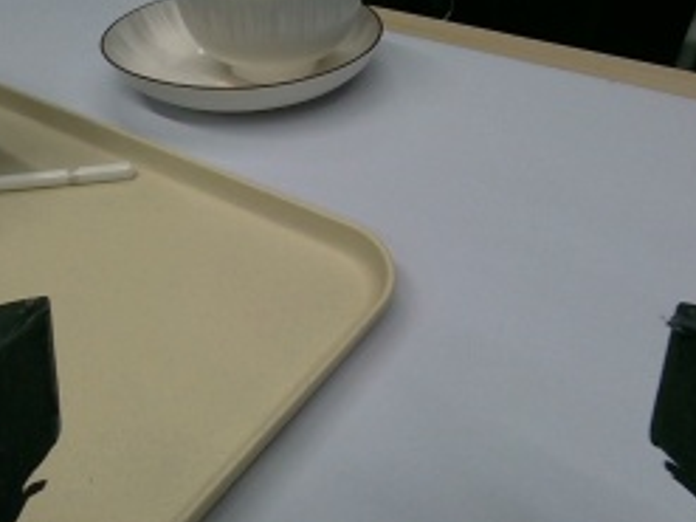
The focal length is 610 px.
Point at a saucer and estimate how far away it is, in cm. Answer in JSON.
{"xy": [153, 52], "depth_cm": 41.4}
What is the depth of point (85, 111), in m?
0.381
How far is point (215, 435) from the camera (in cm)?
20.5
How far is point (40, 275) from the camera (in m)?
0.267
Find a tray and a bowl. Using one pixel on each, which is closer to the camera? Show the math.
Tray: at (215, 289), depth ≈ 25.6 cm
Bowl: at (269, 26), depth ≈ 34.0 cm
Compare the depths: 25.6 < 34.0
Closer to the camera: tray
